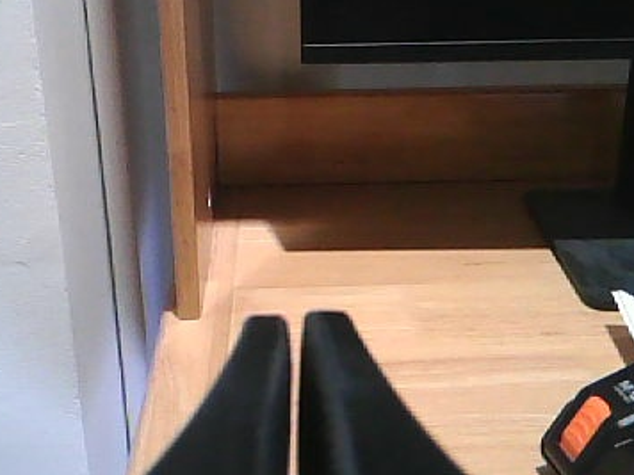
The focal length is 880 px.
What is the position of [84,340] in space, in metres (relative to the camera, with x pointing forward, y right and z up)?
(0.609, -0.159, -0.071)

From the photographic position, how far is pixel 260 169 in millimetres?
765

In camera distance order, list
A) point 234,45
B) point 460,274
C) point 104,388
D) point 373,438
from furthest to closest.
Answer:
point 234,45, point 104,388, point 460,274, point 373,438

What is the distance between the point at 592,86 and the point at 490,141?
95 millimetres

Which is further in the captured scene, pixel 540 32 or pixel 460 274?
pixel 460 274

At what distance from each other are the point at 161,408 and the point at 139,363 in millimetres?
265

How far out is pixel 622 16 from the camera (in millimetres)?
549

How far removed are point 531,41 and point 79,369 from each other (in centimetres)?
36.7

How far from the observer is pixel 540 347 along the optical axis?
0.529 metres

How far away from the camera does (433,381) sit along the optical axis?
503 mm

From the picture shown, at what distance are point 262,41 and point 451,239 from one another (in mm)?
241

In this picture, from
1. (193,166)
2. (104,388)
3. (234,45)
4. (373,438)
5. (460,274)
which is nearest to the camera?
(373,438)

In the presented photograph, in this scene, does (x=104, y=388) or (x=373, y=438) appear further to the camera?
(x=104, y=388)

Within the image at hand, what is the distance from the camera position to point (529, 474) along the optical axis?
17.18 inches

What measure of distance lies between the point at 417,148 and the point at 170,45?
32.0 centimetres

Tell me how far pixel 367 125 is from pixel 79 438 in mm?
340

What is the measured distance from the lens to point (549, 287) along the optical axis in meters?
0.589

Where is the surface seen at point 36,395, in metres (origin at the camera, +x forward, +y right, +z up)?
(0.593, -0.186, -0.105)

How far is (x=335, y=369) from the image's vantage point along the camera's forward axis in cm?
10.0

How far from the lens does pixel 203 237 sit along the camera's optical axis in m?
0.607

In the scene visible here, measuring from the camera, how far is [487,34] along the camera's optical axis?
0.553 metres

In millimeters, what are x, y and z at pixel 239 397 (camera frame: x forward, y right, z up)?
(94, -8, -17)

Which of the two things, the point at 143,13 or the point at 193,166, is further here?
the point at 143,13
